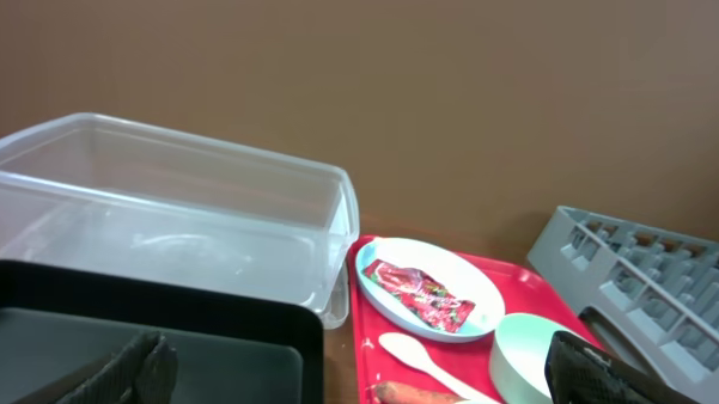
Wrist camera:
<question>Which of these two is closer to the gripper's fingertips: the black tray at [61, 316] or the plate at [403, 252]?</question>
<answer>black tray</answer>
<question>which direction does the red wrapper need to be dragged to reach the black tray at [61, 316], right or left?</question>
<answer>left</answer>
